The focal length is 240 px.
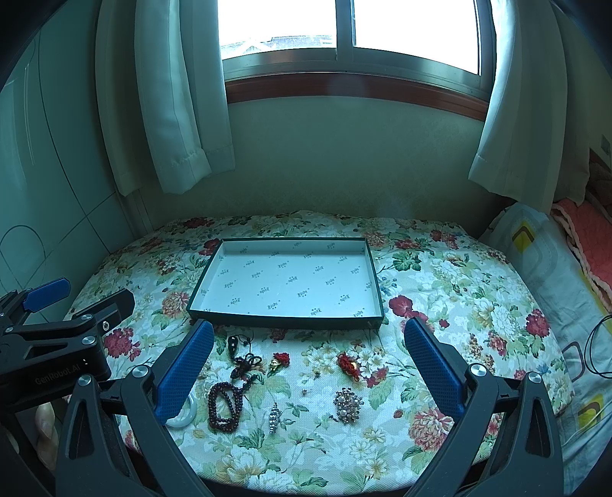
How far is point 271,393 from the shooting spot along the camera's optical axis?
0.28 m

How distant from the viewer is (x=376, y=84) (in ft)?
1.61

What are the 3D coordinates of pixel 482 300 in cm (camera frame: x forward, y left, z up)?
(38.2, -35.9, -9.2)

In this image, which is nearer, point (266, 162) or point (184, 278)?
point (184, 278)

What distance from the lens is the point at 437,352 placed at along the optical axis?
0.277ft

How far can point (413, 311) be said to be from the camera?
0.38 meters

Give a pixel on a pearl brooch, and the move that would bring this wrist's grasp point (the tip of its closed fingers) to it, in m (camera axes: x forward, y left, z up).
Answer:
(347, 405), offset (0.135, -0.051, -0.163)

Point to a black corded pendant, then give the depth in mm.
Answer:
[234,344], 337 mm

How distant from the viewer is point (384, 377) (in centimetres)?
29.4

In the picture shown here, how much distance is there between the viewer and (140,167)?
56.1cm

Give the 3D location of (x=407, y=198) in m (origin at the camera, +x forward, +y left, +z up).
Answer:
(0.697, -0.320, 0.187)

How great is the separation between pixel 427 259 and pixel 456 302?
0.13 m

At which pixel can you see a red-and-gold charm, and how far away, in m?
(281, 360), 0.320 m

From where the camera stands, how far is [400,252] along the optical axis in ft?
1.69

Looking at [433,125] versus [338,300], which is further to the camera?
[433,125]

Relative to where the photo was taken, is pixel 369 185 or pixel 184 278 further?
pixel 369 185

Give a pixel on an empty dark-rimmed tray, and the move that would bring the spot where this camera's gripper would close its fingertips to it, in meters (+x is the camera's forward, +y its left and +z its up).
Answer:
(285, 320), offset (0.222, 0.037, -0.063)

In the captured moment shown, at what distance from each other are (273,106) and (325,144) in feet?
0.61

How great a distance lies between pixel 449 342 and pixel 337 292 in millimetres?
224

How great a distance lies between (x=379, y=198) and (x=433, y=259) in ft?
0.98

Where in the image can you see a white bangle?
[187, 417]

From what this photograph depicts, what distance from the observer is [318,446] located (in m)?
0.22

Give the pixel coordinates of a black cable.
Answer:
(597, 352)
